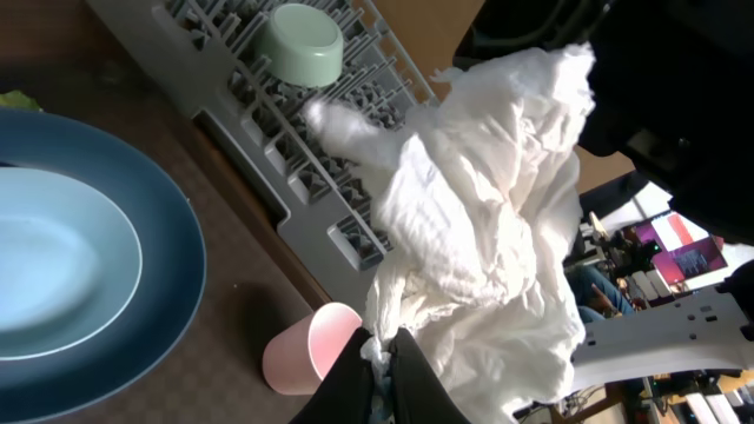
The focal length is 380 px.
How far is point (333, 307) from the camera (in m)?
0.348
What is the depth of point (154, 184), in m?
0.315
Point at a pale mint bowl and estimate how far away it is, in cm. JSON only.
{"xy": [299, 40], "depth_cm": 47.4}
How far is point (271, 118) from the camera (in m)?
0.399
